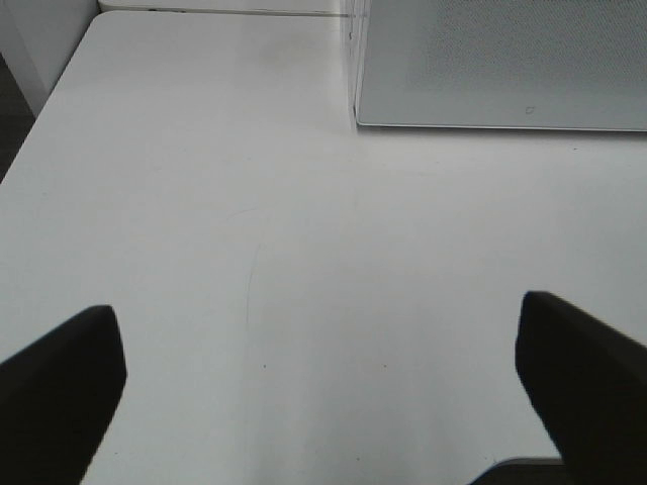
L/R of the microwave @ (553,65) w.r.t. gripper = Right
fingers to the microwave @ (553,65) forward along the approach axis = 38.5 cm
